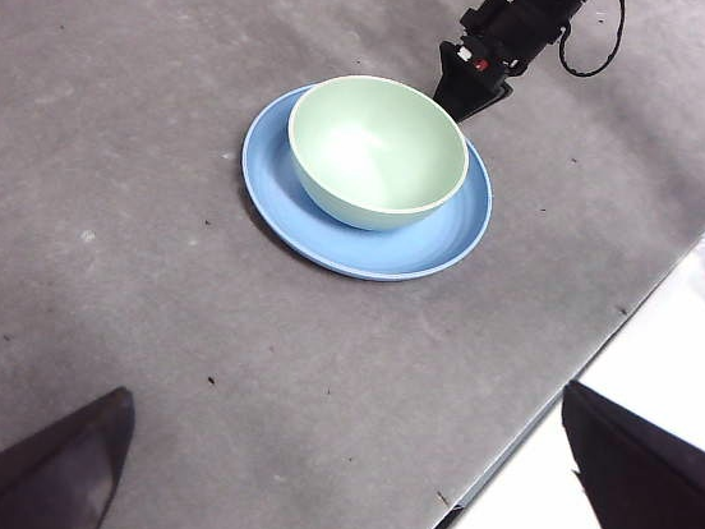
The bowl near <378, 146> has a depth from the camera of 484 mm.
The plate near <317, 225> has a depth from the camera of 436 mm.
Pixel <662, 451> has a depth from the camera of 90 mm.
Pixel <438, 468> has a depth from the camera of 361 mm.
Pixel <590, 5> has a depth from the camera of 713 mm.
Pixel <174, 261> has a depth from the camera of 401 mm.
